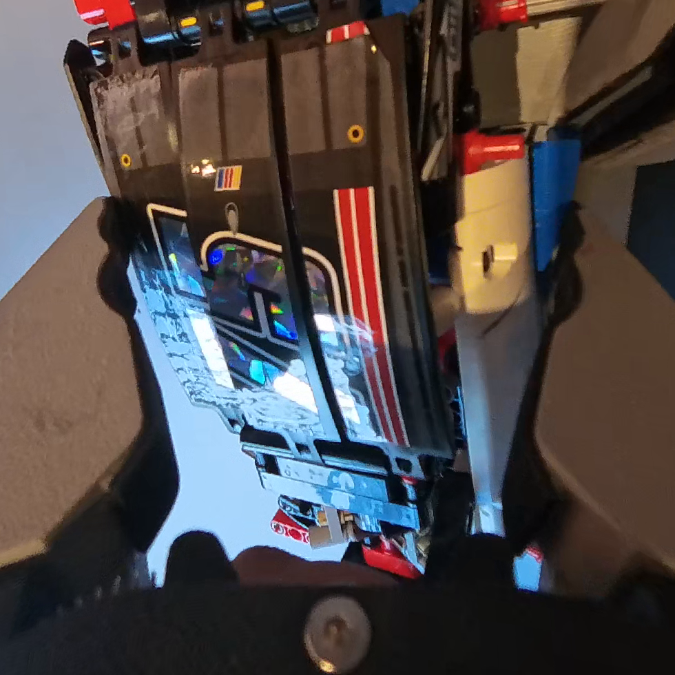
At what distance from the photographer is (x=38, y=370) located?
84 millimetres

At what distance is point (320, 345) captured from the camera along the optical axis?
113 millimetres

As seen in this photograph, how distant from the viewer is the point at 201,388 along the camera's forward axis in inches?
5.54

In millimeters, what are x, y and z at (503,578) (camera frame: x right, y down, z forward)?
(17, 24, 62)

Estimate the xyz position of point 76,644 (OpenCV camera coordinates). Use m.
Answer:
(-0.023, 0.026, 0.055)

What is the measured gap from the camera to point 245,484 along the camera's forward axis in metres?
0.279

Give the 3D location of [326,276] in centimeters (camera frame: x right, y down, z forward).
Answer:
(-0.2, -1.2, 10.4)

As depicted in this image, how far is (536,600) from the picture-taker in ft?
0.186

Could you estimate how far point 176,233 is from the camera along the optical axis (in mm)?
117

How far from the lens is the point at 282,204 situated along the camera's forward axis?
0.330 ft

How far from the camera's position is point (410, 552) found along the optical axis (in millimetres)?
154

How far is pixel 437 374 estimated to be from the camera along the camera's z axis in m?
0.110
